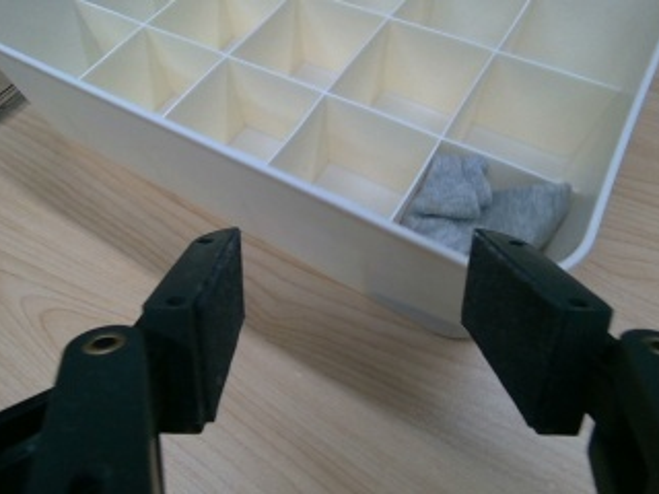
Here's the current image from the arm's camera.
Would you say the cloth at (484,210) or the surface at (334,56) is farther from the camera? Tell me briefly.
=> The surface at (334,56), I'd say.
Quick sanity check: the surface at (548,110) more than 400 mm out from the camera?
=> No.
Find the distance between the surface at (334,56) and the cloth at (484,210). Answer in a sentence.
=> My estimate is 141 mm.
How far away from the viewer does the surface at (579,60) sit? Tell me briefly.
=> Roughly 249 mm.
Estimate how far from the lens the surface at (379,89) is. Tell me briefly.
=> Estimated at 256 mm.
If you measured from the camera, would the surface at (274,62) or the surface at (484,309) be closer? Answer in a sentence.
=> That's the surface at (484,309).
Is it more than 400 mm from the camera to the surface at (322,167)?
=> No.
